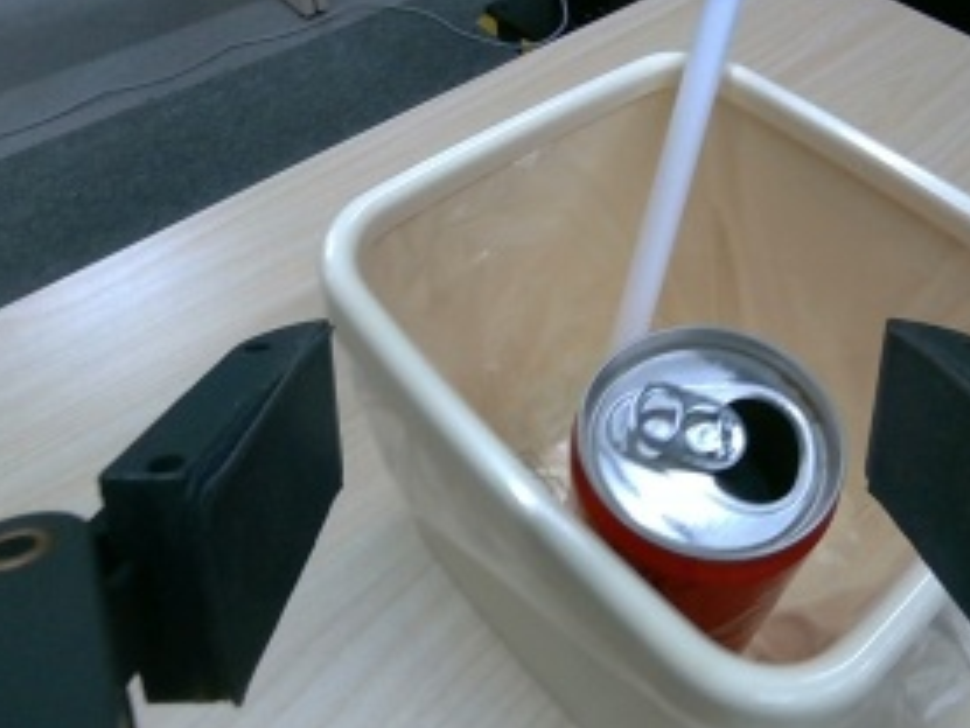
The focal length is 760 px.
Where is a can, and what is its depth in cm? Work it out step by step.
Location: (709, 488)
Opposite edges: (593, 386), (813, 542)
Size in pixels = √((813 − 593)² + (542 − 386)²) = 270 px
Real size ≈ 5.4 cm
Depth = focal length × real size ÷ size in pixels = 760 × 5.4 ÷ 270 = 15.2 cm
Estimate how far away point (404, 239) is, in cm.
21.1
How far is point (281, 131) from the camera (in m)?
1.438
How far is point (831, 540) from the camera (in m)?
0.295
